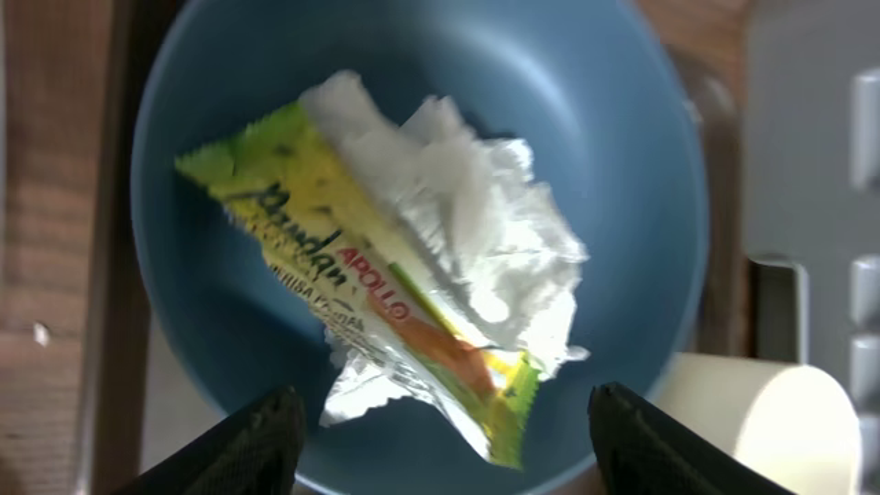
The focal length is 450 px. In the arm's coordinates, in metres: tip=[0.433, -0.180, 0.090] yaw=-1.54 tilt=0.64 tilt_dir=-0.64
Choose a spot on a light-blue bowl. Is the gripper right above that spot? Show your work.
Light-blue bowl: at (552, 68)
Spot straight below the gripper: (369, 355)
Offset right in the picture ≈ 0.076 m
Offset up in the picture ≈ 0.111 m
Picture right, in the arm's axes = (cos(yaw), sin(yaw)) = (cos(-1.54), sin(-1.54)) = (0.031, -1.000)
Picture up, in the arm's axes = (-sin(yaw), cos(yaw)) = (1.000, 0.031)
Move = offset right × picture right + offset up × picture up = 0.076 × (0.031, -1.000) + 0.111 × (1.000, 0.031) = (0.113, -0.073) m
Target = tip + move = (0.433, -0.180) + (0.113, -0.073) = (0.546, -0.253) m
Length of the move = √(0.113² + (-0.073)²) = 0.135 m
Lined up (within 0.02 m)? 0.135 ≥ 0.02, so no
